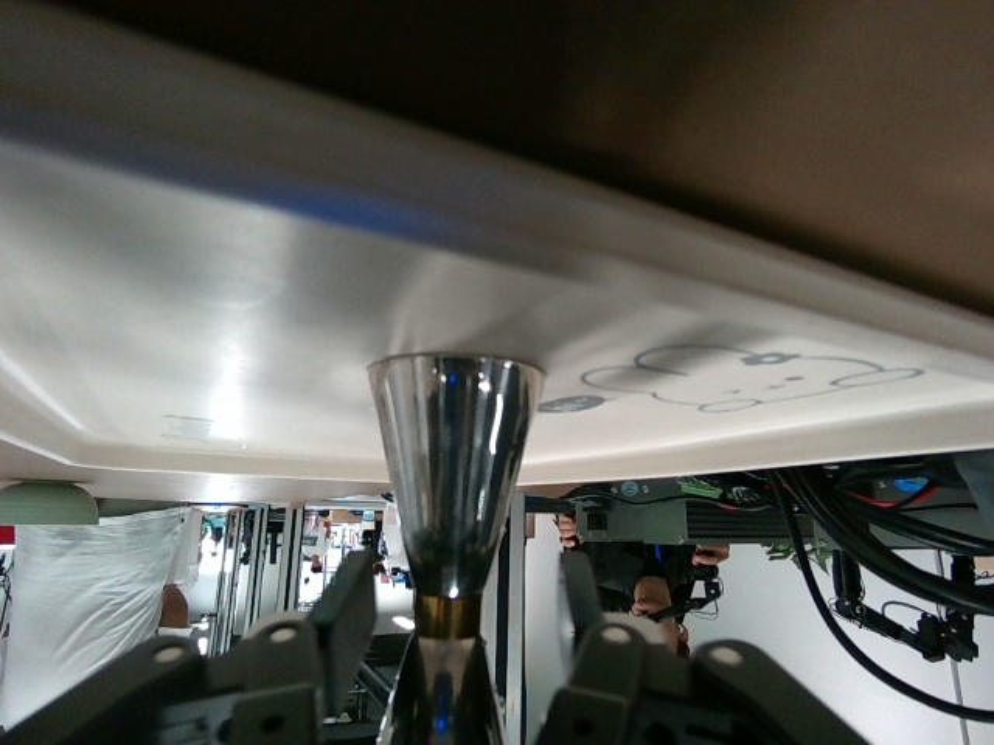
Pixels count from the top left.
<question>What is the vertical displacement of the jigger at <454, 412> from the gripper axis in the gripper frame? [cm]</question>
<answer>up by 5.9cm</answer>
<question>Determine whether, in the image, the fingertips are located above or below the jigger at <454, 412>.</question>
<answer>below</answer>
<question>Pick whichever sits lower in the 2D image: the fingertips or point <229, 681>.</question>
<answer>point <229, 681></answer>
